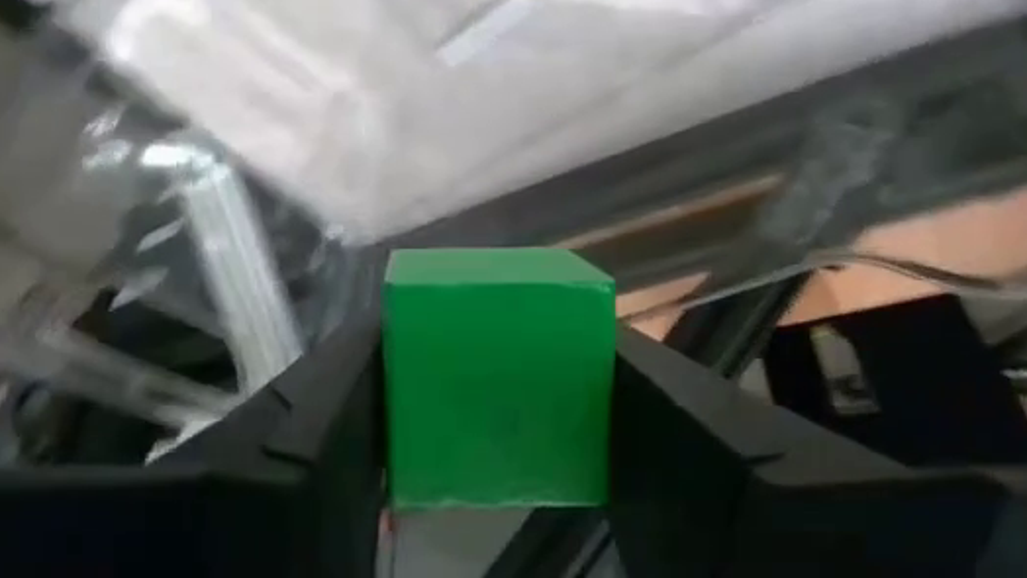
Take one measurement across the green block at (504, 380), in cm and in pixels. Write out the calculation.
Real span ~ 2.9 cm
Edges: (385, 380), (612, 380)
Span in pixels = 612 - 385 = 227 px
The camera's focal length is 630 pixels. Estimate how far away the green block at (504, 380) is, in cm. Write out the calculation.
Distance = focal length * real span / span in pixels = 630 * 2.9 / 227 = 8.0 cm
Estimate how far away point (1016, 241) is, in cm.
28.2
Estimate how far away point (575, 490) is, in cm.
8.3
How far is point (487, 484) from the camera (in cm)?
8.3
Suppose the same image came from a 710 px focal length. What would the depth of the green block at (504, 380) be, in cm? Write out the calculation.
Distance = focal length * real span / span in pixels = 710 * 2.9 / 227 = 9.1 cm
